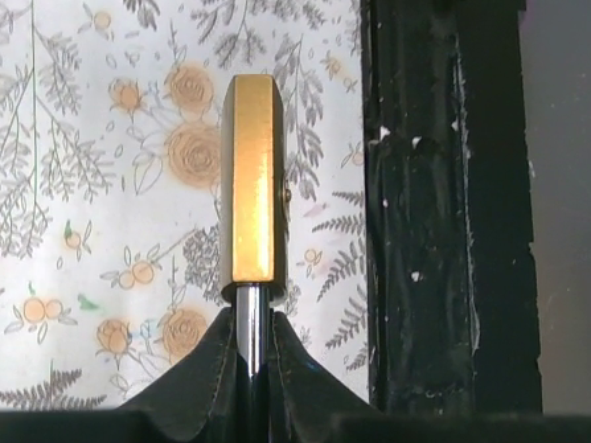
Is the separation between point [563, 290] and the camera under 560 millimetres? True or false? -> true
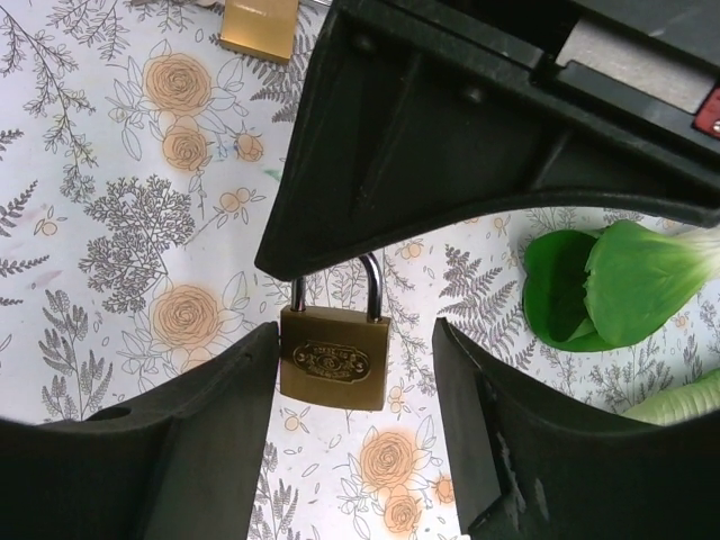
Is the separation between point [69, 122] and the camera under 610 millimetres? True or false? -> true
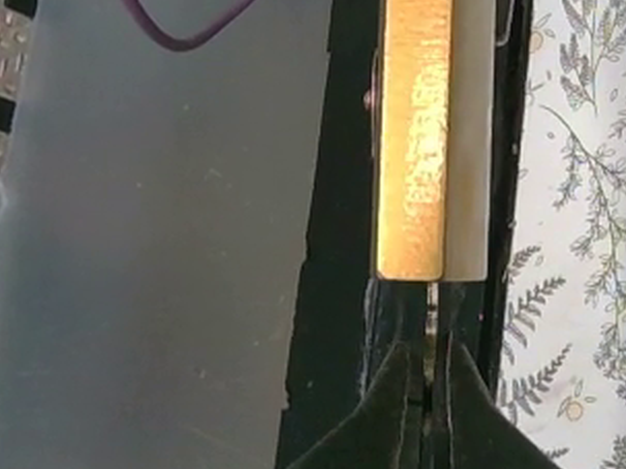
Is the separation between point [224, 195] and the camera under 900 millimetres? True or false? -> true
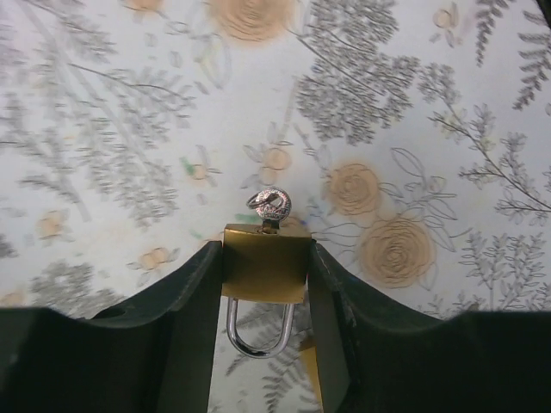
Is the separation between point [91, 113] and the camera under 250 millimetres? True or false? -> true
